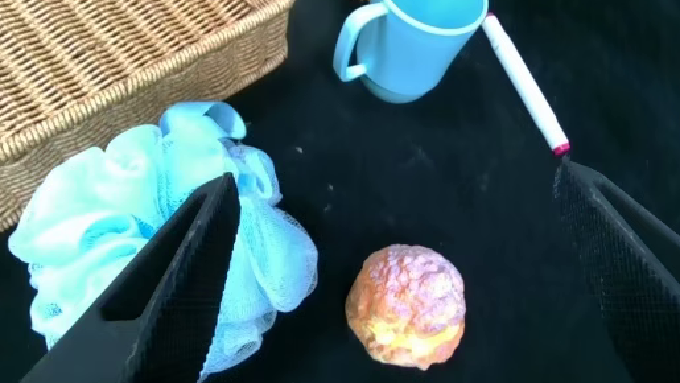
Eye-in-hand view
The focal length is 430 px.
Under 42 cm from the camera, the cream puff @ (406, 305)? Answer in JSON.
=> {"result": true}
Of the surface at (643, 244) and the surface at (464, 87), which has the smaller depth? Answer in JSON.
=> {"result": "surface at (643, 244)"}
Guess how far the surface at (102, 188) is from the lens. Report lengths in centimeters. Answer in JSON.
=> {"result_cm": 18.5}
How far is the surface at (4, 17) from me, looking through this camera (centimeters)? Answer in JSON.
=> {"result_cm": 30.7}
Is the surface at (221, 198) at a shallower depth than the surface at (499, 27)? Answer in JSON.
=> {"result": true}
